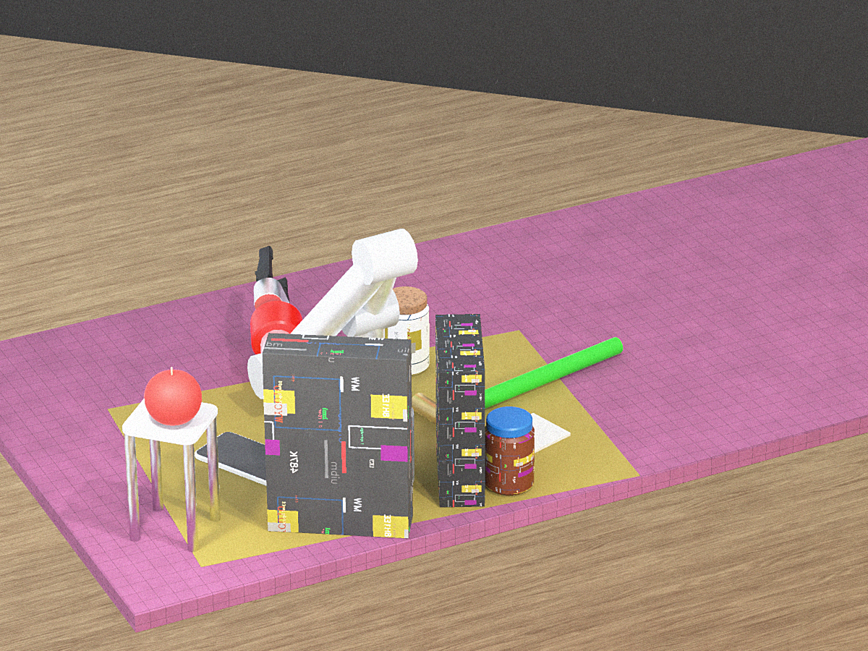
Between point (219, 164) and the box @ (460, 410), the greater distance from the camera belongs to point (219, 164).
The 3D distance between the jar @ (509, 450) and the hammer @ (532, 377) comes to 1.0 feet.
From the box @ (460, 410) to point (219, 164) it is 10.0 feet.
